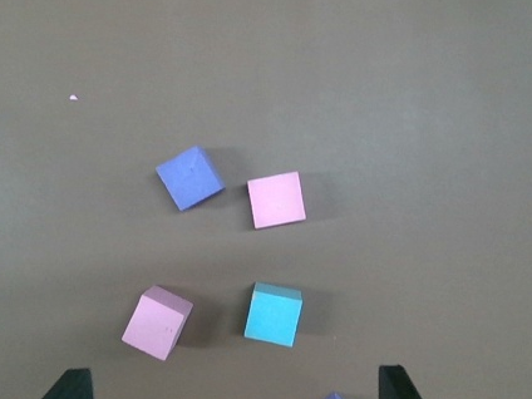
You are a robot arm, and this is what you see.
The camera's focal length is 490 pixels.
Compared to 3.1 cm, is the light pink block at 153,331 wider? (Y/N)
Y

